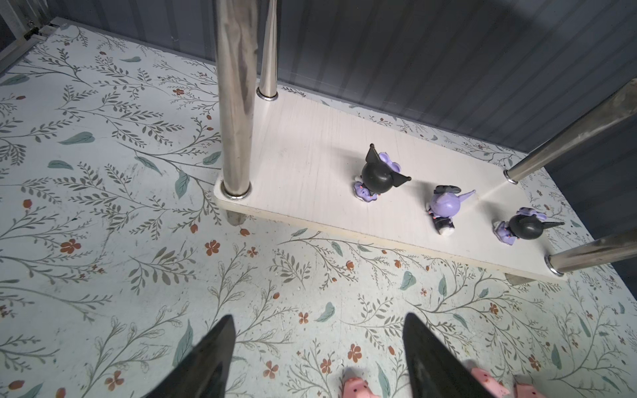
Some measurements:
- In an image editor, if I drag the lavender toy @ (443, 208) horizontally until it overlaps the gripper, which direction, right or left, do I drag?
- left
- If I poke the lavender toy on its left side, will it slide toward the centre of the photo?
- no
